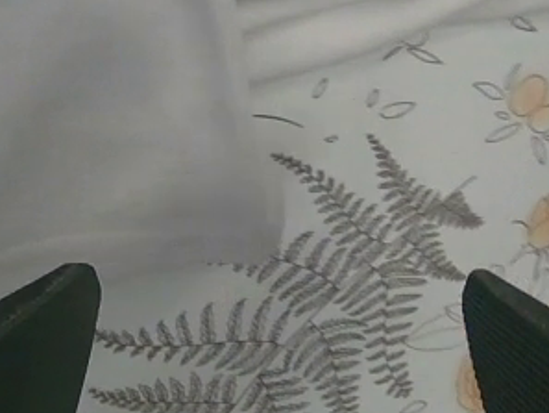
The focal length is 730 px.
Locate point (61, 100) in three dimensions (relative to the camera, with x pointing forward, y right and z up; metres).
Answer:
(0.180, -0.053, 0.026)

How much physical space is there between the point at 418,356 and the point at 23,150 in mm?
139

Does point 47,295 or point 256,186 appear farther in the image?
point 256,186

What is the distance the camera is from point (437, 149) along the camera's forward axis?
0.688 ft

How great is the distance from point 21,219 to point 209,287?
55mm

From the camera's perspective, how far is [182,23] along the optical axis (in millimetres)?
180

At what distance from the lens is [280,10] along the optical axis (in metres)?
0.183

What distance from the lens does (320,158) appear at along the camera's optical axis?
20.3cm

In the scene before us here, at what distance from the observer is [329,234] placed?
8.37 inches

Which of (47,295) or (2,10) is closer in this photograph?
(47,295)

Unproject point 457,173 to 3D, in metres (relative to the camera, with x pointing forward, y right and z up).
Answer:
(0.214, 0.054, 0.010)

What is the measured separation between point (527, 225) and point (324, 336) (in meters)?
0.073

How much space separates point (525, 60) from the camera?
206mm

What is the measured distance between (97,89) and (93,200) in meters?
0.030

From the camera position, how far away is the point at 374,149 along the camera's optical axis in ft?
0.673

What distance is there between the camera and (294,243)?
0.211m

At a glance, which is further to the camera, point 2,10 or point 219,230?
point 219,230

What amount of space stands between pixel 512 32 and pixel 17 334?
0.511ft

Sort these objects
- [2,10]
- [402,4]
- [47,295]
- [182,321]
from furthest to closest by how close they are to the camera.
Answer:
1. [182,321]
2. [402,4]
3. [2,10]
4. [47,295]

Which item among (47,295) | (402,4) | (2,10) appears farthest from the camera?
(402,4)

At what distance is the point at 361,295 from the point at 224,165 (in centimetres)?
6.1

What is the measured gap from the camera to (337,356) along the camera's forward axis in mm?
230

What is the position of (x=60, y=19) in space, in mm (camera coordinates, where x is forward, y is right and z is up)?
(173, -51, 45)
